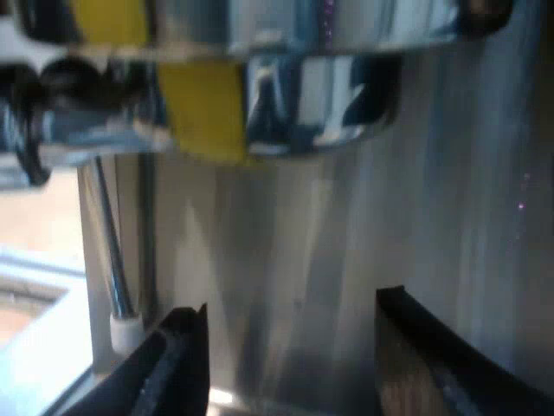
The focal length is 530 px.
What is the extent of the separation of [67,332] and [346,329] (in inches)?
6.26

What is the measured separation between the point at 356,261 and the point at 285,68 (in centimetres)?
10.8

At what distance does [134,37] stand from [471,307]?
0.15m

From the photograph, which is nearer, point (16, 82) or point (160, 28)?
point (160, 28)

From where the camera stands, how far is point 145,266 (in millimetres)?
216

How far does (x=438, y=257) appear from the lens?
178 mm

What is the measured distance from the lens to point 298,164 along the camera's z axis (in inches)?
7.10

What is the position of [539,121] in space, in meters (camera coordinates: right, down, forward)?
(0.075, -0.028, 0.157)

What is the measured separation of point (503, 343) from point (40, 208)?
0.49m

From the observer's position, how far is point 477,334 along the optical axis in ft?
0.60

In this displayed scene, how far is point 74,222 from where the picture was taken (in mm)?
517

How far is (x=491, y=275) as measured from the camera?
17.6 cm

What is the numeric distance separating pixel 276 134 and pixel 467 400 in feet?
0.18

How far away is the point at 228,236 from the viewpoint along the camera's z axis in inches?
7.85

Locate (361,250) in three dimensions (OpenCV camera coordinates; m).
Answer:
(0.027, 0.012, 0.185)

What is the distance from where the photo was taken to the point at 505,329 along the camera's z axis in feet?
0.59

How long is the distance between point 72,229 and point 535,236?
1.430ft

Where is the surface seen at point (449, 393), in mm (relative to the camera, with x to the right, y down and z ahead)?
(24, 26, 78)

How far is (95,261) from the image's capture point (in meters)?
0.23

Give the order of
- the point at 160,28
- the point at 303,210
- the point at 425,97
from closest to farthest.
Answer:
1. the point at 160,28
2. the point at 425,97
3. the point at 303,210

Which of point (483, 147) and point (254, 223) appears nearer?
point (483, 147)

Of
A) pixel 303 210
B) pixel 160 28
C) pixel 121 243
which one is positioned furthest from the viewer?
pixel 121 243
